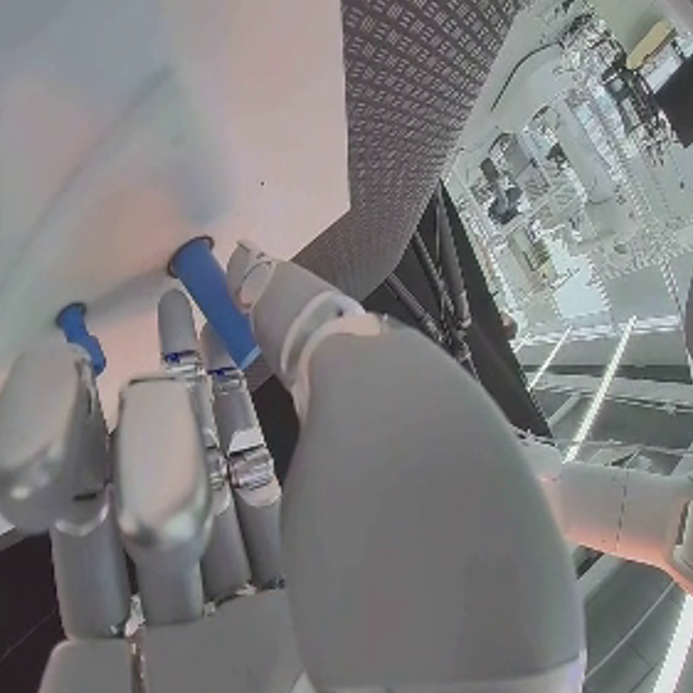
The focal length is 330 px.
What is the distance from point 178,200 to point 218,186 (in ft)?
0.055

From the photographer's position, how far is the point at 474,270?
1.408m

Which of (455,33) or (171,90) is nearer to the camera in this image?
(171,90)

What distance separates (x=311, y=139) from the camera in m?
0.136

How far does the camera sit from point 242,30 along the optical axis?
0.236 feet

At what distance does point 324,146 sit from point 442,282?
0.611m

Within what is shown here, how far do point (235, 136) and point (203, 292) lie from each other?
0.047m

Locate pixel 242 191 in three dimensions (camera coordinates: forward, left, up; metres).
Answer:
(0.128, 0.042, 0.052)

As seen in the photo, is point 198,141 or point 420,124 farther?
point 420,124

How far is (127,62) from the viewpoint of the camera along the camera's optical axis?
2.16 inches

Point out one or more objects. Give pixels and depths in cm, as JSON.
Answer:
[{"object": "blue peg", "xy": [210, 299], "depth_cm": 11.9}]

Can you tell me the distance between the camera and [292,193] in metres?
0.160

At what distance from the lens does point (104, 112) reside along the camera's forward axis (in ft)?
0.192

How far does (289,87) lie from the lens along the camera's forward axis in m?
0.102

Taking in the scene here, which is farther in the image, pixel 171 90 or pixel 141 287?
pixel 141 287

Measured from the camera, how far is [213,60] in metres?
0.073

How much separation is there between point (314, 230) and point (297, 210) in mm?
42

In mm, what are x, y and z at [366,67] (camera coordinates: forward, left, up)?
(121, -10, 92)
